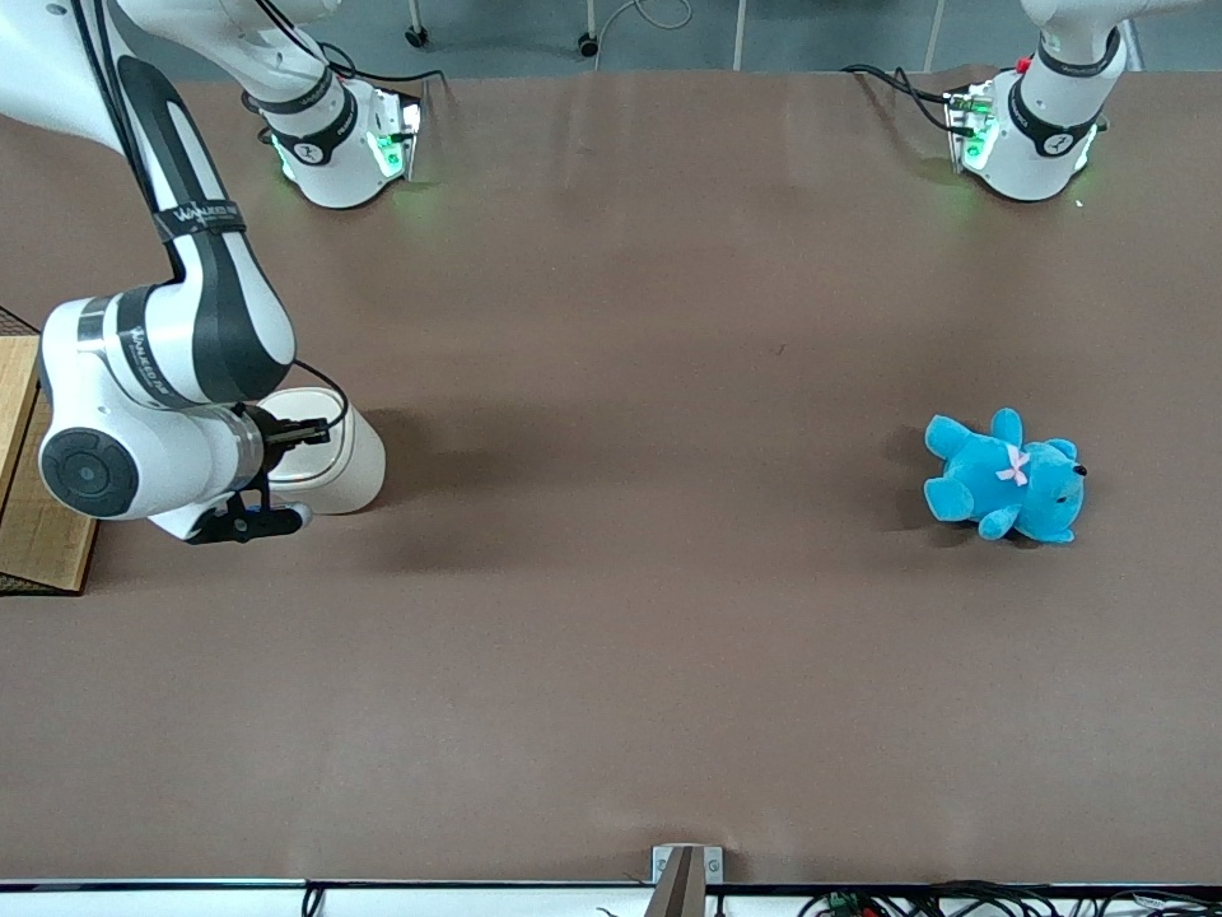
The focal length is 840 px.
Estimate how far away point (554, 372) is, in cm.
118.9
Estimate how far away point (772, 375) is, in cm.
117.8
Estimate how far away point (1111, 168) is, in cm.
128.6
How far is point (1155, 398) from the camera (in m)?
1.161
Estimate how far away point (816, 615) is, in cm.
106.1
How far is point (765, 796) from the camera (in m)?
0.987
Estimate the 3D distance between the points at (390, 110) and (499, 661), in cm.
88.6
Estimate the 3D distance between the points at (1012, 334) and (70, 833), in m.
1.358
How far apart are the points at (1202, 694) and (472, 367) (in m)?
1.034
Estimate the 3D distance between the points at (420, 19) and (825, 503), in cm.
212.1
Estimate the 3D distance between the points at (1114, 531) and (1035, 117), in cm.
56.9
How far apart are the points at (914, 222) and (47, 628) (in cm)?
131.4
